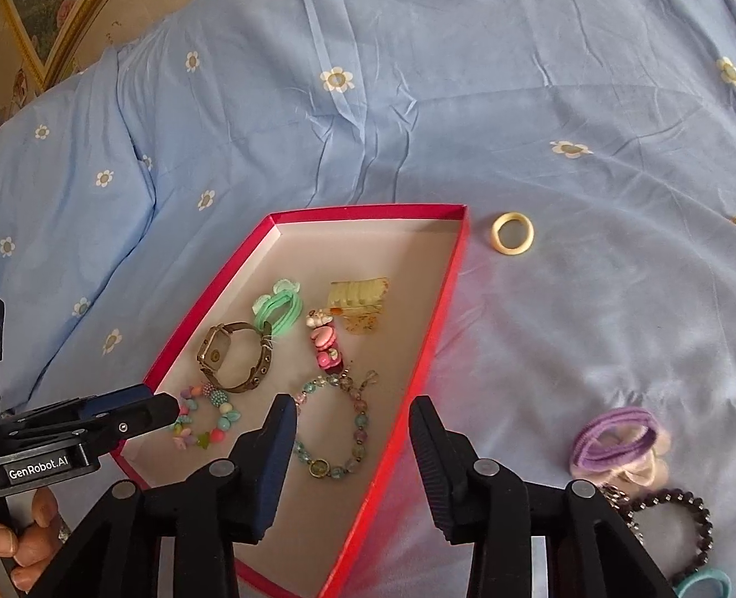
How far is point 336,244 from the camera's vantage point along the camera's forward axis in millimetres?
317

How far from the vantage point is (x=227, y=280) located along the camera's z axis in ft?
1.016

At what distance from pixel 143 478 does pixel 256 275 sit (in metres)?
0.220

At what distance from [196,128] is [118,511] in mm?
699

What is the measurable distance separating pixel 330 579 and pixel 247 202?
51.5 centimetres

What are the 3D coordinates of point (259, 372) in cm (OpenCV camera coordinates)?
(-7.8, 5.3, 23.2)

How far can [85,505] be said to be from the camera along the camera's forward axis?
20.0 centimetres

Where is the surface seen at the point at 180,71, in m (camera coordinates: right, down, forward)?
(-0.368, -0.468, 0.496)

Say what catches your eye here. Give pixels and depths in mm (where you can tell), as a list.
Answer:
- teal hair tie [705, 597]
- shallow red tray [439, 311]: 199 mm
- dark beaded bracelet [674, 523]
- purple hair tie [616, 440]
- light blue sheet [536, 119]: 336 mm
- cream ring [512, 233]

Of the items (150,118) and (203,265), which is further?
(150,118)

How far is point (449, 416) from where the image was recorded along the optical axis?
174 mm

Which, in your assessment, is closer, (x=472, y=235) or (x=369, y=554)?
(x=369, y=554)

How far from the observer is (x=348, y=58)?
1.346 feet

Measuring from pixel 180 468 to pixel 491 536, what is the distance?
0.229 metres

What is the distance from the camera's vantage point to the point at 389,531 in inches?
5.36

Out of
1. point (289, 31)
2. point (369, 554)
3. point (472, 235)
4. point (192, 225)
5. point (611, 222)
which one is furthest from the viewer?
point (192, 225)

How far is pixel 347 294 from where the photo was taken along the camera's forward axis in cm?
22.8

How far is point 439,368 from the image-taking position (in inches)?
7.82
